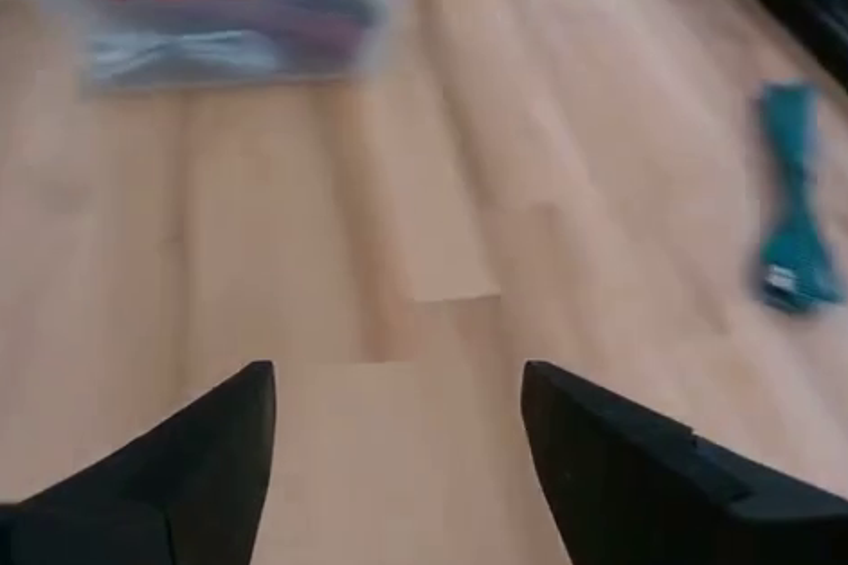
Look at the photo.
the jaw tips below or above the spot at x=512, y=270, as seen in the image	below
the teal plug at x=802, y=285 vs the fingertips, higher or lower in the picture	higher
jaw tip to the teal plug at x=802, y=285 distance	24.2 cm
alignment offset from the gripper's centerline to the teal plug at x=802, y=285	right 18.9 cm; down 3.5 cm
